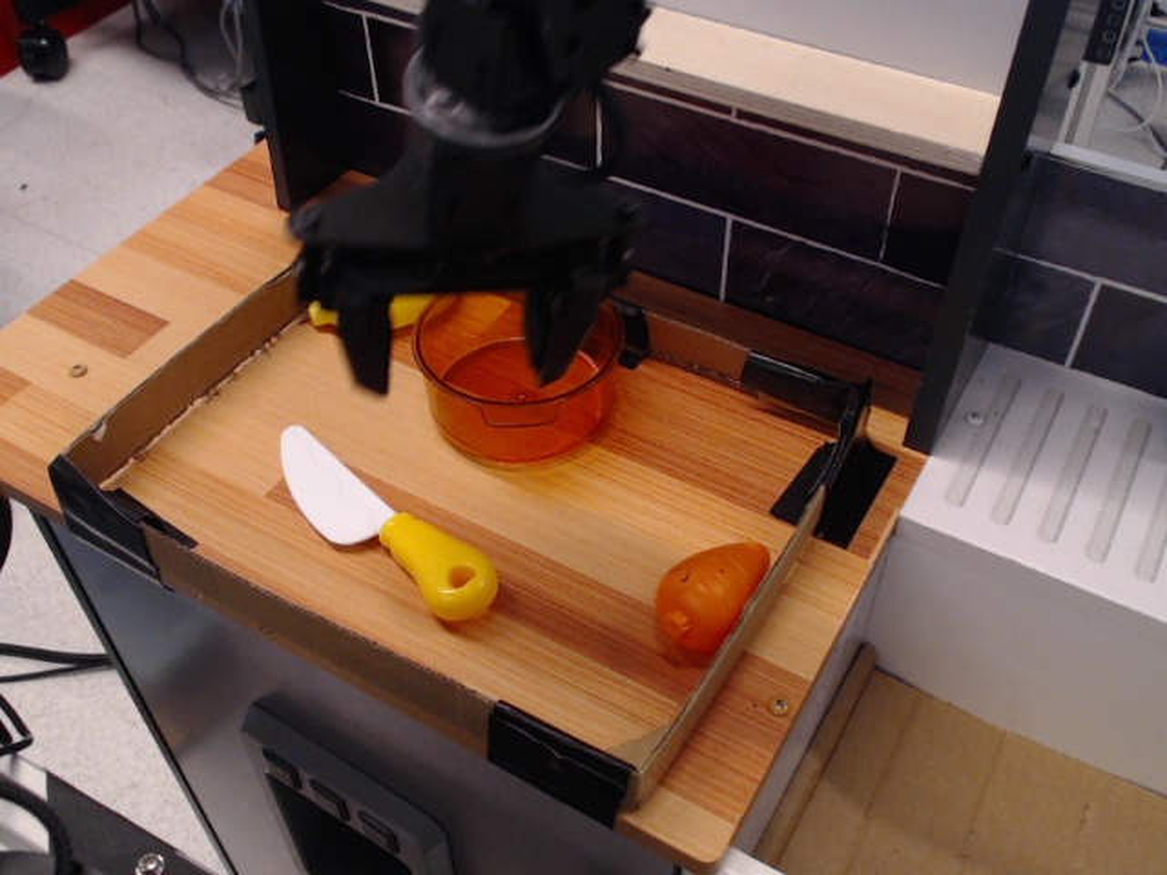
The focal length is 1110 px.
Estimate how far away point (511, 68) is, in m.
0.255
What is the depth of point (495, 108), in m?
0.263
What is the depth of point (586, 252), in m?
0.327
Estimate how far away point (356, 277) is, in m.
0.313
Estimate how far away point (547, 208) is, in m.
0.320
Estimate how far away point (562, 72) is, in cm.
25.8
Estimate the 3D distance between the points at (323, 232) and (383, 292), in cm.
2.5
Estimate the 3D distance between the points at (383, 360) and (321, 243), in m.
0.047
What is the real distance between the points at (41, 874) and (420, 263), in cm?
18.4
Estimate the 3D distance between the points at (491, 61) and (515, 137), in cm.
2.1
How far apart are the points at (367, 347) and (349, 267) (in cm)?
2.8
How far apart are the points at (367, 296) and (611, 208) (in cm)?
7.5
